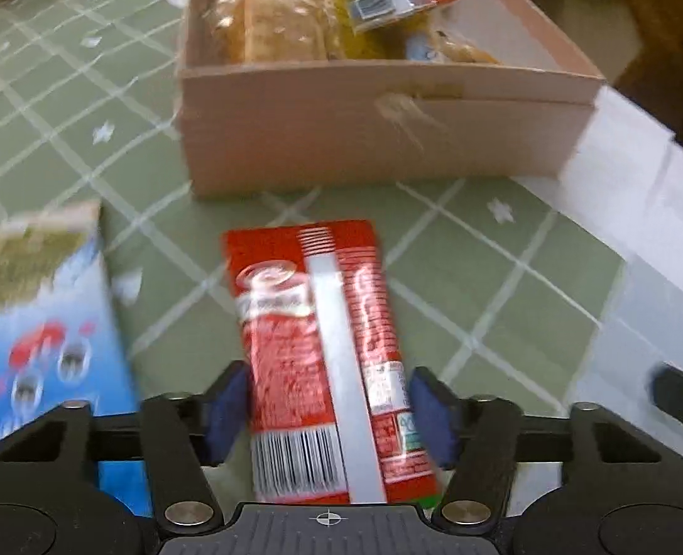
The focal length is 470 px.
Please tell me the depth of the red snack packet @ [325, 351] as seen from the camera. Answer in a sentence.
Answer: Looking through the camera, the red snack packet @ [325, 351] is about 15.4 cm away.
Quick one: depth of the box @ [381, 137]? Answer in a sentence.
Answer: The distance from the camera to the box @ [381, 137] is 19.8 cm.
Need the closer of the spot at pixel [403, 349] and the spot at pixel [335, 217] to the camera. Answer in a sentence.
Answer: From the camera's viewpoint, the closer of the spot at pixel [403, 349] and the spot at pixel [335, 217] is the spot at pixel [403, 349].
